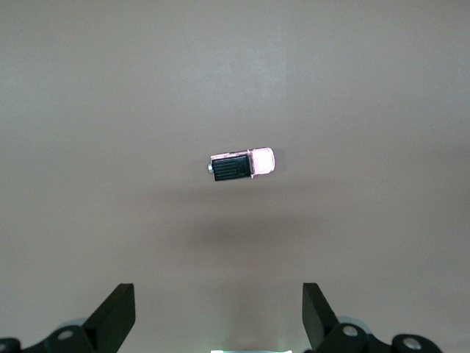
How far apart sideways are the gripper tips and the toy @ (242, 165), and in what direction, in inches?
right 0.8 in
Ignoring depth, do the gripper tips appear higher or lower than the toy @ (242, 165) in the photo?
lower
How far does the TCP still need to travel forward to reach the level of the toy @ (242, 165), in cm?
39.3 cm
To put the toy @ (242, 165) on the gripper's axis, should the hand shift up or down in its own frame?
up
